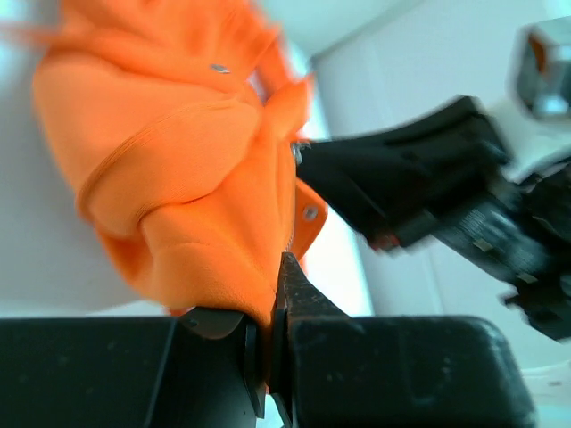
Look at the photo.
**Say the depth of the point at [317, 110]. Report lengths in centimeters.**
85.4 centimeters.

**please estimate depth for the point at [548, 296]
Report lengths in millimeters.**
259 millimeters.

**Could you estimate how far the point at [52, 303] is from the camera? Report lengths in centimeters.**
25.3 centimeters.

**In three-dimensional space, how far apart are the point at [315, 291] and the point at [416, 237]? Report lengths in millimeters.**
150 millimeters.

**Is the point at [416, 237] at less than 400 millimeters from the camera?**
Yep.

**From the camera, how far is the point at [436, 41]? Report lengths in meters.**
0.784 meters.

